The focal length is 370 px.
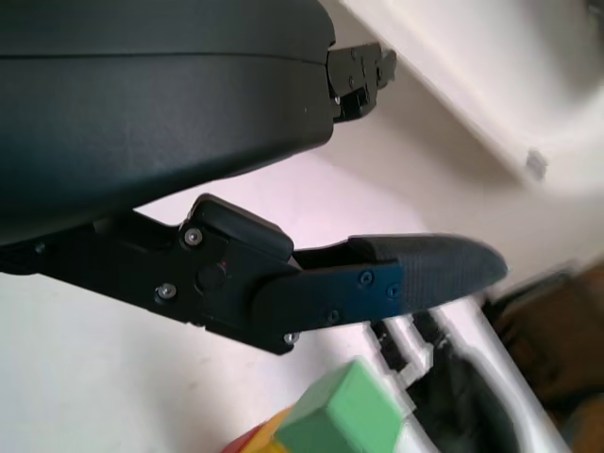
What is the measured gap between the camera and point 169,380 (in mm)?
273

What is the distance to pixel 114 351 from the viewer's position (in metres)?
0.259

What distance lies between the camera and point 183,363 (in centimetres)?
28.8

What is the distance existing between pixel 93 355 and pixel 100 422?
0.141 ft

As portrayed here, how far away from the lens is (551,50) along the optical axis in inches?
22.14

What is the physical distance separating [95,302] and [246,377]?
137 millimetres

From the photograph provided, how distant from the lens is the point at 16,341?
0.736ft

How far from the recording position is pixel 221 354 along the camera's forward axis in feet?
1.037

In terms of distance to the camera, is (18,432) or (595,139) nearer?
(18,432)

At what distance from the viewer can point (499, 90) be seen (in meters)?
0.612

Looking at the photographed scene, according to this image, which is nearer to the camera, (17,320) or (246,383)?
(17,320)

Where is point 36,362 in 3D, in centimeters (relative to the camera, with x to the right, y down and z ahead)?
(-16.2, 8.6, 22.5)

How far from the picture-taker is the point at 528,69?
0.588 m

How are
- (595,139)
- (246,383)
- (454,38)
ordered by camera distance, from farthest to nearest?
1. (595,139)
2. (454,38)
3. (246,383)

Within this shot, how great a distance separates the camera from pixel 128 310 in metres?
0.283

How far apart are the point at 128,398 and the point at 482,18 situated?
1.954 ft

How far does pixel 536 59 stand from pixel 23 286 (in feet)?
2.334

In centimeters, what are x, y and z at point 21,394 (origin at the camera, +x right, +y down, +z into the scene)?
(-16.1, 9.9, 21.1)

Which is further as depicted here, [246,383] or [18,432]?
[246,383]

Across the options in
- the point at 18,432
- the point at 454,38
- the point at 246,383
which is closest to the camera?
the point at 18,432

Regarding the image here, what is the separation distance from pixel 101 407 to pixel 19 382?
4.8 centimetres

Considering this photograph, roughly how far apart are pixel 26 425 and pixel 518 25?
682 millimetres

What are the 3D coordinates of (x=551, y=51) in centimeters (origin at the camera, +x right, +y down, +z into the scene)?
(38.5, -26.4, 56.4)
